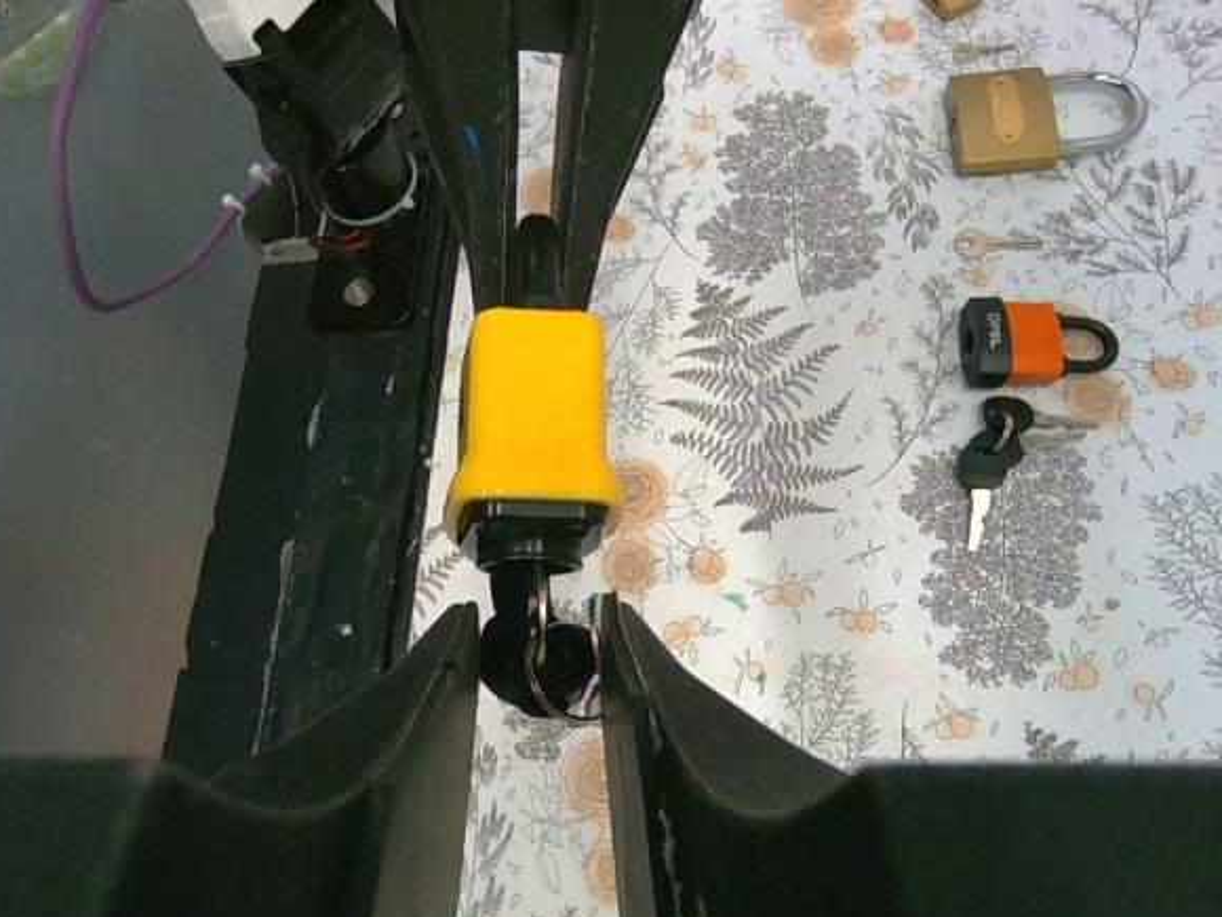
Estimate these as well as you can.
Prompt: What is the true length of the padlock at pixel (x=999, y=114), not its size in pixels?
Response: 10.6cm.

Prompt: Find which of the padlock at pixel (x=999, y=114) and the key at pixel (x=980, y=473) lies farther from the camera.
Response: The padlock.

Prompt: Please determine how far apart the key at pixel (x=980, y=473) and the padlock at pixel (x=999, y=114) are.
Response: 21.9cm.

